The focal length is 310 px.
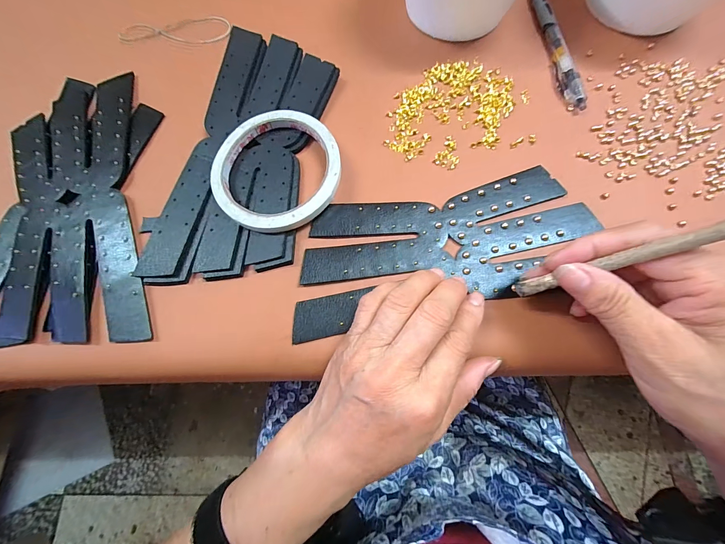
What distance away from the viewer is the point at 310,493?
0.168m

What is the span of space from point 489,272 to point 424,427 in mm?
111

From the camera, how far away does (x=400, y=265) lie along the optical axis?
0.697 ft

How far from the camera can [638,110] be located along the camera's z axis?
0.246 meters

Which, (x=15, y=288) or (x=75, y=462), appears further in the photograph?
(x=75, y=462)

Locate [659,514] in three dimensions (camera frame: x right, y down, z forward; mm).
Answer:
(172, 140, 179)

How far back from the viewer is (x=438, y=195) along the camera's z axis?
22.7cm

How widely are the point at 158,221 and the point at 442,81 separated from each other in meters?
0.251

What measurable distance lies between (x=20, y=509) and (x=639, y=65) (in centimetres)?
166.3

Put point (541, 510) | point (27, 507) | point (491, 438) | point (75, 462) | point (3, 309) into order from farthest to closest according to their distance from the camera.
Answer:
point (75, 462)
point (27, 507)
point (491, 438)
point (3, 309)
point (541, 510)

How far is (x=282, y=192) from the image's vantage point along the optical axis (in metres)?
0.225

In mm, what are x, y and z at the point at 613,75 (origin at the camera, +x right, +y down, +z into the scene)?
(210, -164, 258)

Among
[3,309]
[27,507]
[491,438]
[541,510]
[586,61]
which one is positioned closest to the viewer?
[541,510]

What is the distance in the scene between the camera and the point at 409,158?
9.45 inches

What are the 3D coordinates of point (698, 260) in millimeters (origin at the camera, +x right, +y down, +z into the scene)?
(144, -5, 132)

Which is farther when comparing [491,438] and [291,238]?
[491,438]

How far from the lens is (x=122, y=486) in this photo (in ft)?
2.971

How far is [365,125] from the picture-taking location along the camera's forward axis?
0.248m

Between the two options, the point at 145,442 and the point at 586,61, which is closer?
the point at 586,61

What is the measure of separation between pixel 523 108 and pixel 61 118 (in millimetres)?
379

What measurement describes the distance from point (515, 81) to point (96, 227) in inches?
13.65

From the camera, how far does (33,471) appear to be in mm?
967

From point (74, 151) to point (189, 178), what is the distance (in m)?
0.099
